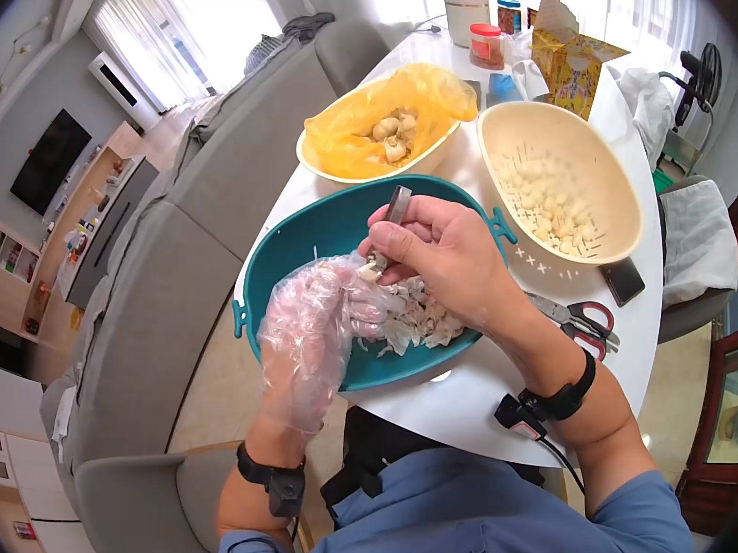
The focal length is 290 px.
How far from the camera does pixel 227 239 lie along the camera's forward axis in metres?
1.134

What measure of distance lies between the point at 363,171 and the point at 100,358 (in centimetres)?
114.0

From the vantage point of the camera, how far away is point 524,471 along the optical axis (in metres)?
0.389

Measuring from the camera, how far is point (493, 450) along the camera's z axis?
1.010 feet

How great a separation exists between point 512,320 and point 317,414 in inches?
7.15

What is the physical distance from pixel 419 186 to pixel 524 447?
0.373 m

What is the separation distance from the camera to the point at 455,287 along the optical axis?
0.200 m

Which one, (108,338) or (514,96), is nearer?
(514,96)

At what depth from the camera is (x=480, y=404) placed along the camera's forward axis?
1.115 ft

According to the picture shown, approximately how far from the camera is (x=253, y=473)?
0.225m

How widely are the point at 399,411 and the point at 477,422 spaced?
4.23 inches

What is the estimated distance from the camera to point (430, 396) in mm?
361

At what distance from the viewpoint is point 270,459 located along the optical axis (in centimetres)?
23.0

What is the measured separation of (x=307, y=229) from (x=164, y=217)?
900 mm

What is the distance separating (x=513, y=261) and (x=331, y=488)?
0.534 metres

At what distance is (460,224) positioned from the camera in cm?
21.3

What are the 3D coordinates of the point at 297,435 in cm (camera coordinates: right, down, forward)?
(-6.4, 14.5, 23.1)

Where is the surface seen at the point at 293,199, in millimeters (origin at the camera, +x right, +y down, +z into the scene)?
(-148, -154, 549)

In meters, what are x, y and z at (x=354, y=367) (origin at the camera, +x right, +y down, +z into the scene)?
(-0.019, 0.120, 0.371)
